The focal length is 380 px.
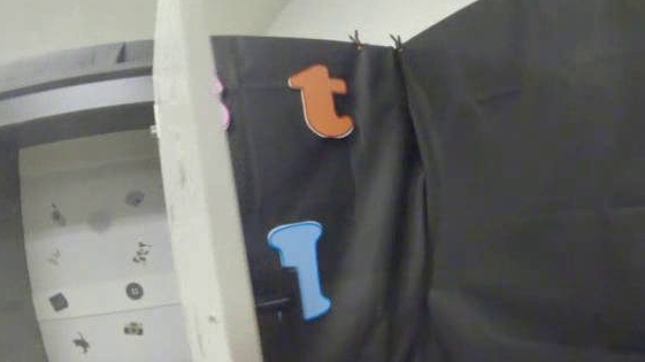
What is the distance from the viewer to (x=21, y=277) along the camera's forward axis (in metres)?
0.219

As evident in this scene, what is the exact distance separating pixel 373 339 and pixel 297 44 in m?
0.477

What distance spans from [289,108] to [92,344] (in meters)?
0.378

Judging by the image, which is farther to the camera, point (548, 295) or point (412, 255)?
point (412, 255)

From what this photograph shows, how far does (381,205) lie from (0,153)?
439 mm

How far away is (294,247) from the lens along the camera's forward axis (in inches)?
17.50

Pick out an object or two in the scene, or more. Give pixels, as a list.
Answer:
- cabinet door (200,207)

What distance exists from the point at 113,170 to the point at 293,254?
0.242 metres

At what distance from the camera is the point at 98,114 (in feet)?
0.710

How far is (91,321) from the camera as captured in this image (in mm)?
245

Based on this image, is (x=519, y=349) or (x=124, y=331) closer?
(x=124, y=331)

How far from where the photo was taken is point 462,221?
481mm

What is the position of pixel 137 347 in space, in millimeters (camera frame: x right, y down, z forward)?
(-152, 154, 254)

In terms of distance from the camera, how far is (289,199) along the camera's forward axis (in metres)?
0.453

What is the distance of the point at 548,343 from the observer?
34.5 cm

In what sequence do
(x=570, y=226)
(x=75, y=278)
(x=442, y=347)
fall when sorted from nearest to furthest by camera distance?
(x=75, y=278) < (x=570, y=226) < (x=442, y=347)

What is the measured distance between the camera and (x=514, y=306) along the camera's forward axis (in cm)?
39.9

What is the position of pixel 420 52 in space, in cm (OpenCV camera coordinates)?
(15.4, -23.0, 53.6)
